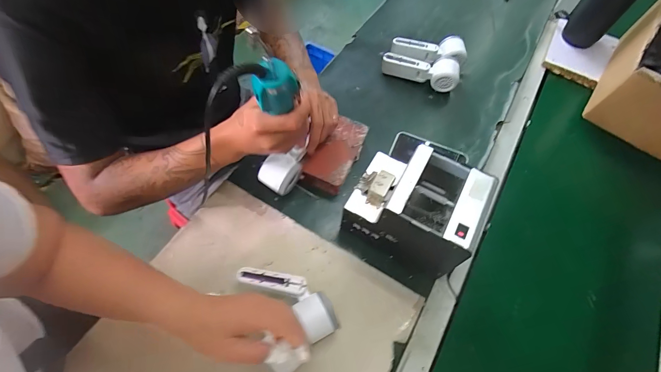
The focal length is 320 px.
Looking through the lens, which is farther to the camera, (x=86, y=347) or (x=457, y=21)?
(x=457, y=21)

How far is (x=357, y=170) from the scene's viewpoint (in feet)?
2.011

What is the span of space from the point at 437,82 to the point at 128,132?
63.2cm

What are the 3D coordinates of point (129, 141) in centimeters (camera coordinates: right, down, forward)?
(-39.8, -8.8, 64.0)

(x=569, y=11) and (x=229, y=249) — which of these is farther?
(x=569, y=11)

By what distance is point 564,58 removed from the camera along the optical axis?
0.791m

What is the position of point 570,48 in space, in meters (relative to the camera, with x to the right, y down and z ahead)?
(0.590, -0.339, 0.796)

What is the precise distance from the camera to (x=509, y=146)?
66.0 cm

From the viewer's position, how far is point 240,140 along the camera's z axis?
0.428 meters

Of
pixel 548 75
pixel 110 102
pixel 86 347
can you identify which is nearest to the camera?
pixel 86 347

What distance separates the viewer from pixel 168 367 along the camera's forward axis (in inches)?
18.02

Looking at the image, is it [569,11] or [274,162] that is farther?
[569,11]

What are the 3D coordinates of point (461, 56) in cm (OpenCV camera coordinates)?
(29.2, -28.9, 72.4)

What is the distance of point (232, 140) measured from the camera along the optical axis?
1.428 feet

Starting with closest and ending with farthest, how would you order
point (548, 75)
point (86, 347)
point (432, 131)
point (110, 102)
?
1. point (86, 347)
2. point (110, 102)
3. point (432, 131)
4. point (548, 75)

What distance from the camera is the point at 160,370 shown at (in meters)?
0.455

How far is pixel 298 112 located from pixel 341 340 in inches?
13.38

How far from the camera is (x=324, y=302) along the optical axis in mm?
471

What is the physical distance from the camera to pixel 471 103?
0.673 meters

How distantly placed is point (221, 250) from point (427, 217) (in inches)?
13.01

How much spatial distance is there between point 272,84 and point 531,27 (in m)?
0.808

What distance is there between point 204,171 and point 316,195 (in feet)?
0.653

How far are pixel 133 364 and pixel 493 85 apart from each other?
2.641 feet
